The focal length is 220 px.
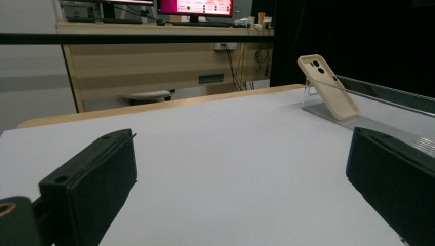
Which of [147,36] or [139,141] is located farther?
[147,36]

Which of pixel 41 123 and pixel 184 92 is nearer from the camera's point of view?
pixel 41 123

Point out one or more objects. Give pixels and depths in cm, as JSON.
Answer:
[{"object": "tray", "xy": [379, 125], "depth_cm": 43.2}, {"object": "distant phone case", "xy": [328, 87], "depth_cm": 46.4}]

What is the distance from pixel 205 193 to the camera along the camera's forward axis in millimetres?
250

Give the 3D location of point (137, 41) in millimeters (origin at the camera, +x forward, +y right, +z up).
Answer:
(1060, -383, 388)

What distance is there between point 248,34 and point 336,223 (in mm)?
1612

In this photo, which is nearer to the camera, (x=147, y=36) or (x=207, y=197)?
(x=207, y=197)

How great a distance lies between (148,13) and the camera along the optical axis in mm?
1717

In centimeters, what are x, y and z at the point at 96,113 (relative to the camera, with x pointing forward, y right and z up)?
(48.5, -26.5, 2.0)

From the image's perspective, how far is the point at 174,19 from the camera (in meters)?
1.855

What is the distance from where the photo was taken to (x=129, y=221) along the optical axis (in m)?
0.211

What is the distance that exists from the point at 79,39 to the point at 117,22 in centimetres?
58.1

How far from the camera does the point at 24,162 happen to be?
28.4 centimetres

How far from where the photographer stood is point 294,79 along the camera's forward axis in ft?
4.986

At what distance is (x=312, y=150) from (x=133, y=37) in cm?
99.4

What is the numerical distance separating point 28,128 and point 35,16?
1.024 meters

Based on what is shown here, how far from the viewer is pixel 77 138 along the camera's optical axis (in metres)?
0.348

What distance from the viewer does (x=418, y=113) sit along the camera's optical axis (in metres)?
0.371
